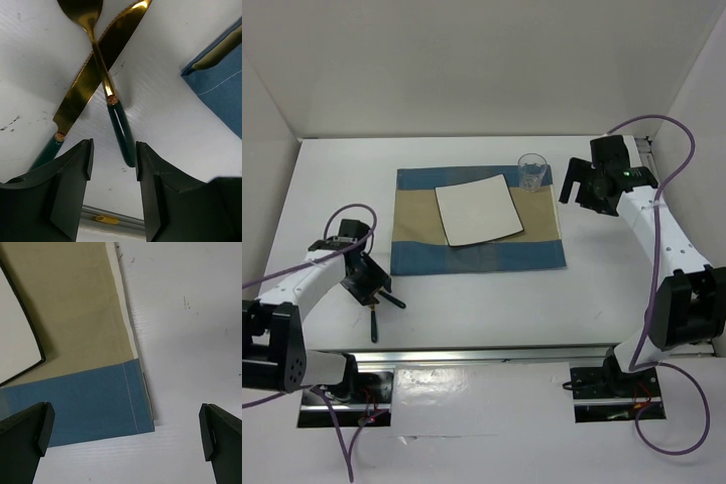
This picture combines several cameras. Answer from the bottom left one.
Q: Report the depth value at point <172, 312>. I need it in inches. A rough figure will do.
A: Approximately 12 inches.
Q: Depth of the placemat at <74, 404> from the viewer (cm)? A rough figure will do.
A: Depth: 33 centimeters.
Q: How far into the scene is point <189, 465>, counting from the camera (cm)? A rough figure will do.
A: Roughly 32 centimeters.
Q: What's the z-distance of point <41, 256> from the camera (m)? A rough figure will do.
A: It's roughly 0.31 meters from the lens.
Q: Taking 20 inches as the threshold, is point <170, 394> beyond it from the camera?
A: no
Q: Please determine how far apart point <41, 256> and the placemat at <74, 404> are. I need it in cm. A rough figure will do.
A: Looks like 18 centimeters.
